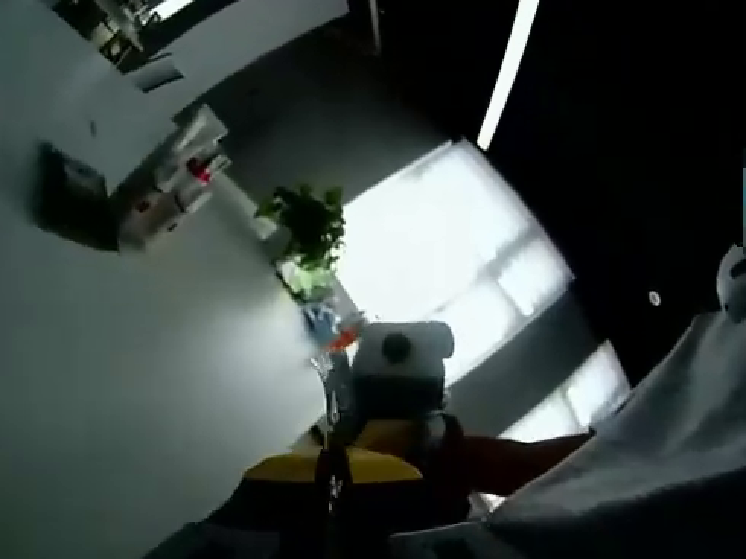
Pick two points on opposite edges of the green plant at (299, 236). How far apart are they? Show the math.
True size ≈ 30.9 cm
Endpoints: (299, 188), (299, 264)
Size in the image = 264 − 188 = 76 px
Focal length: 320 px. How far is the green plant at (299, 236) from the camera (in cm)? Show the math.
Distance from the camera = focal length × true size ÷ size in the image = 320 × 30.9 ÷ 76 = 130.1 cm
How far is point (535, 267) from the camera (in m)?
2.442
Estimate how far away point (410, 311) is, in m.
2.559
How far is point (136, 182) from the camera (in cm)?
31.6
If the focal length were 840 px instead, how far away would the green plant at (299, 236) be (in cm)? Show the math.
Distance from the camera = focal length × true size ÷ size in the image = 840 × 30.9 ÷ 76 = 341.5 cm
